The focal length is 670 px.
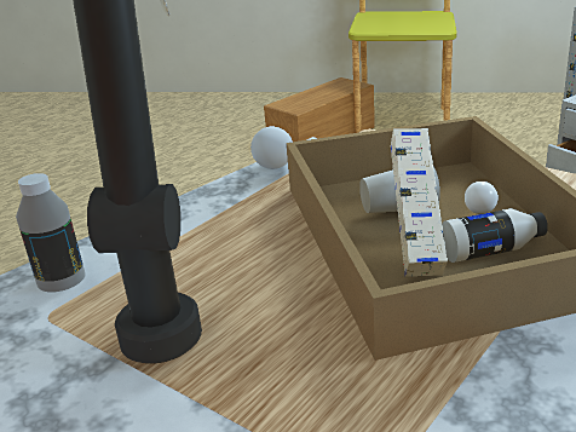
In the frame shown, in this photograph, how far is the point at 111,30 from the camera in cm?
57.6

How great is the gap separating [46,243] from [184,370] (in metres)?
0.24

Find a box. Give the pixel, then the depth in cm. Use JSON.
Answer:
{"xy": [418, 203], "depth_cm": 77.8}

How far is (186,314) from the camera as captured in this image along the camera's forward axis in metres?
0.70

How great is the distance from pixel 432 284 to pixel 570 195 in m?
0.26

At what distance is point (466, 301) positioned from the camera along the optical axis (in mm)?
652

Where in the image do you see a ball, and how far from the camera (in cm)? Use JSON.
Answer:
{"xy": [270, 148], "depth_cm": 103.4}

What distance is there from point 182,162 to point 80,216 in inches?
19.93

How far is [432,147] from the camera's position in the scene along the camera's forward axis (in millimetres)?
1011

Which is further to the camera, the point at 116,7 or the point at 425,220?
the point at 425,220

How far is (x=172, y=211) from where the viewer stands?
2.132ft

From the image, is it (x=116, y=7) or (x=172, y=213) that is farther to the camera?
(x=172, y=213)

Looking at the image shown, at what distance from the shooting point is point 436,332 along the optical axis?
0.66 meters

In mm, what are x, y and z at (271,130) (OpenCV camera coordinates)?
(-24, -132, 1045)

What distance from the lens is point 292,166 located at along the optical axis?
952mm

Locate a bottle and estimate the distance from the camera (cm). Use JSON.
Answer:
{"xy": [49, 236], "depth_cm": 78.7}

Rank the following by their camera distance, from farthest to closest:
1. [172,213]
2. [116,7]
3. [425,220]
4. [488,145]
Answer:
[488,145]
[425,220]
[172,213]
[116,7]

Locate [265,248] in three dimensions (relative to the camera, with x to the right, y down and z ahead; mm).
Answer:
(-28, 41, 865)

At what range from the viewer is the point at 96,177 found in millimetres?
2753

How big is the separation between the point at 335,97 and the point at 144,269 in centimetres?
223.6
